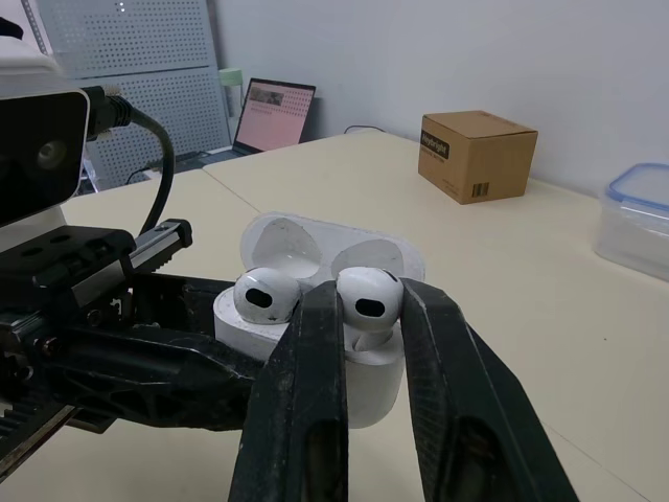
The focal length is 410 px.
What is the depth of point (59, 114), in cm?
11.5
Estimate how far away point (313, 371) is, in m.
0.065
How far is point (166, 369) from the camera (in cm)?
9.8
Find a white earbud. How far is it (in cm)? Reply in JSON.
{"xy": [370, 292], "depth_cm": 9.4}
